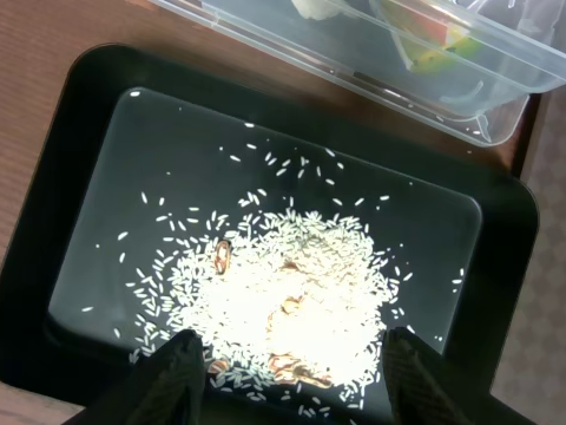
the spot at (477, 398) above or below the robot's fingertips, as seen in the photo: Below.
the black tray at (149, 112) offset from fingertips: Left: 8.7 centimeters, up: 2.4 centimeters, forward: 17.1 centimeters.
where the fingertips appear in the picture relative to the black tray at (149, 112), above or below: Below.
